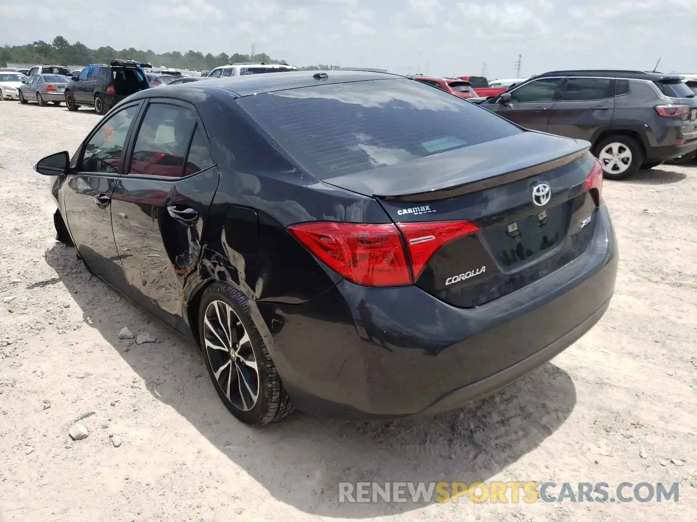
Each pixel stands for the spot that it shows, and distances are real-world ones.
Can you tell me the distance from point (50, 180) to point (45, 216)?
211 centimetres

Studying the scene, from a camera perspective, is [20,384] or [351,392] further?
[20,384]

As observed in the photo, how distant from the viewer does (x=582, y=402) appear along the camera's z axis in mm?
2945

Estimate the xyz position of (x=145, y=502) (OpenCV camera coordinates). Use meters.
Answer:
(-0.88, 1.04, 2.42)

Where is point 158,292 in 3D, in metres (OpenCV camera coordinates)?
(-1.14, 0.19, 3.35)

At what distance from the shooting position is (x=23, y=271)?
5023 mm

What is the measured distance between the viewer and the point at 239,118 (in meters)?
2.68

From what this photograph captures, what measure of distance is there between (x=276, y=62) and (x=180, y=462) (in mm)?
25425

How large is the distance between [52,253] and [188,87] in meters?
3.15

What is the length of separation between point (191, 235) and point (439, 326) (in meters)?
1.40

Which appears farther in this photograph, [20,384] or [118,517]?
[20,384]

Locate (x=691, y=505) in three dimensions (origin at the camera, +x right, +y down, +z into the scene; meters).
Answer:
(1.39, 0.99, 2.27)

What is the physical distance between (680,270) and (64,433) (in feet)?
15.5

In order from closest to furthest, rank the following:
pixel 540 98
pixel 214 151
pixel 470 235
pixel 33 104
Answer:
pixel 470 235 < pixel 214 151 < pixel 540 98 < pixel 33 104

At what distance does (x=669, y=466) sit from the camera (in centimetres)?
248

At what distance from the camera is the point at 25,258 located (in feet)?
17.5

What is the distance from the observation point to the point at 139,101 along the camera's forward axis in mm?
3584

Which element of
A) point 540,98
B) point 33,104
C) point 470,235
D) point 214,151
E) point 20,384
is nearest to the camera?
point 470,235

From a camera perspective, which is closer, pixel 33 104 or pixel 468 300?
pixel 468 300

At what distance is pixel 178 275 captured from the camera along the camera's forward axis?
303 cm

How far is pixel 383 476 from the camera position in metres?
2.51

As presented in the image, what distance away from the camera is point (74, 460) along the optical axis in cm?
270

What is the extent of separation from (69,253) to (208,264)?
3433 millimetres
